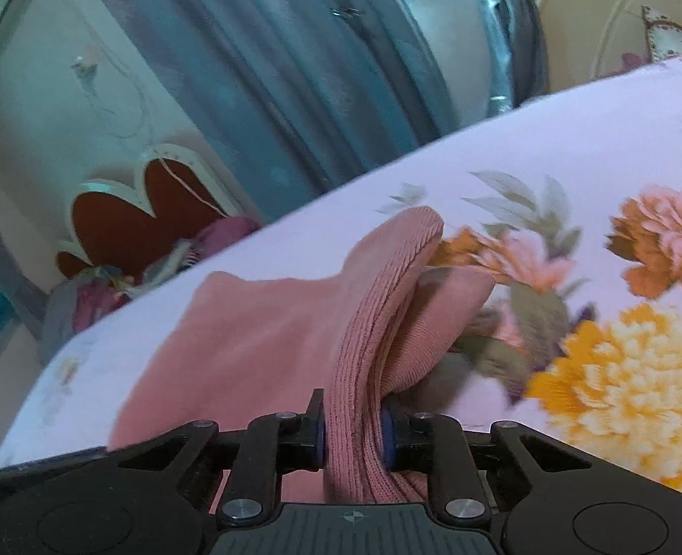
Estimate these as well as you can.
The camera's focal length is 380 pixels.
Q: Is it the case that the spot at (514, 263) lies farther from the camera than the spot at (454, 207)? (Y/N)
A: N
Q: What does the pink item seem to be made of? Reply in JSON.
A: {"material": "knitted fabric"}
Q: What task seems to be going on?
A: Picking up or handling a pink cloth
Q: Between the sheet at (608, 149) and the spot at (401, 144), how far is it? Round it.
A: 100 centimeters
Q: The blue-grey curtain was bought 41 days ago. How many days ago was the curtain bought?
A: The curtain was bought 41 days ago.
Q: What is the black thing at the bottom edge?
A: It is a robotic or hand-held gripper with two jaws.
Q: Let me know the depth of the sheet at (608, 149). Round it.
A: 27 centimeters
